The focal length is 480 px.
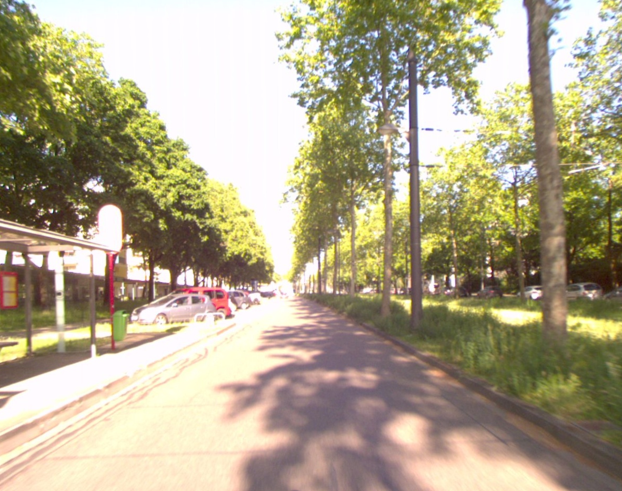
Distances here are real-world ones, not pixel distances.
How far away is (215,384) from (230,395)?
45.8 inches

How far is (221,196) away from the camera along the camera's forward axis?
79.3m

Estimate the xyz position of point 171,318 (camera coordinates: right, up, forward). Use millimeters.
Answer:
(-6251, -3302, 21012)

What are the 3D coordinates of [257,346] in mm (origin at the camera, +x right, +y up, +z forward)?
(-1645, -3091, 14343)

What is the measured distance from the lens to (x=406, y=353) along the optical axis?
1110 cm

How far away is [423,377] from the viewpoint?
28.0 feet

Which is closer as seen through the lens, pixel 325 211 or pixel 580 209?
pixel 580 209

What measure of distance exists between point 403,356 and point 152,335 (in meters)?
9.27

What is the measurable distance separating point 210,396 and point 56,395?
7.66ft

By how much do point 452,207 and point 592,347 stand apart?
3645 cm

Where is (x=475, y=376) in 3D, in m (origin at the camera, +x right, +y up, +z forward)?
(2.60, -2.09, 7.49)

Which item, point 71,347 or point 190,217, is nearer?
point 71,347

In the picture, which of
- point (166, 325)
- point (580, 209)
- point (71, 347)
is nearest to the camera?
point (71, 347)

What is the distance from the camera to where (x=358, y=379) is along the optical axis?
8462mm

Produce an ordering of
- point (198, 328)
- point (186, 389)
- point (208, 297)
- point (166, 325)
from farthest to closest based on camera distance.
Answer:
point (208, 297) > point (166, 325) > point (198, 328) > point (186, 389)

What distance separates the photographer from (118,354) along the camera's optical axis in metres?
11.5

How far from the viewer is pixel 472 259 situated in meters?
68.7

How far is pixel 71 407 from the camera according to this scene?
6394 millimetres

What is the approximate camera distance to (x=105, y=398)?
7198 millimetres

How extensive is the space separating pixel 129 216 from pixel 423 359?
19.8 meters

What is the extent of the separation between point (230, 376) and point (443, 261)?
71232 mm

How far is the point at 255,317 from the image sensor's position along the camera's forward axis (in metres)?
29.2
